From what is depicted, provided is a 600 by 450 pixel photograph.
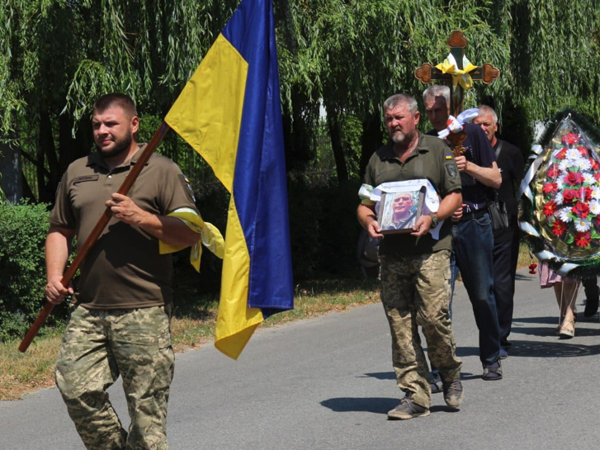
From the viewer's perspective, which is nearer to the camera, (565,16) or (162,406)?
(162,406)

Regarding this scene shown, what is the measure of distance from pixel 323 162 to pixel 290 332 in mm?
11543

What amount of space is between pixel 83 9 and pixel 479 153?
19.6ft

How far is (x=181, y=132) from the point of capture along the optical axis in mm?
4786

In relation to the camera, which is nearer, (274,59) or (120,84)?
(274,59)

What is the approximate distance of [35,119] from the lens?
12046mm

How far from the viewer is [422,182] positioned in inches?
244

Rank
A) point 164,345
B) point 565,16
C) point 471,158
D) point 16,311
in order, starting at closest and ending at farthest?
point 164,345
point 471,158
point 16,311
point 565,16

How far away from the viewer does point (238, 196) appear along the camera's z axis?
16.1ft

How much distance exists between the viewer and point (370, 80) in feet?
43.4

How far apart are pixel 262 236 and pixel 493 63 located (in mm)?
9870

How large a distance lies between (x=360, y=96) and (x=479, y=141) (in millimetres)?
6279

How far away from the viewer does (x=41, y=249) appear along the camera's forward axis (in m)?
9.84

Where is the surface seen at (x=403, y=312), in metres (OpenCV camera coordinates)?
(0.67, 0.56, 6.31)

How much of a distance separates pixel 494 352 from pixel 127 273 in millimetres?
3837

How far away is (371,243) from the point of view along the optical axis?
653 centimetres

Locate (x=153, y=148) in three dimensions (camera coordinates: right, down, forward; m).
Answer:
(-0.67, -0.35, 4.47)

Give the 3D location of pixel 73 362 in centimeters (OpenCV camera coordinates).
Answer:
(-103, 62, 446)

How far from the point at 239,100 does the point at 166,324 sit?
1173mm

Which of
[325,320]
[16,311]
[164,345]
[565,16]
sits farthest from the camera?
[565,16]

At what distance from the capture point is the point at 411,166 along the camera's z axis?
20.6 ft

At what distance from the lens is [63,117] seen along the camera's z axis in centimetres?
1444

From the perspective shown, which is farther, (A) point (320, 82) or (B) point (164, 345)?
(A) point (320, 82)
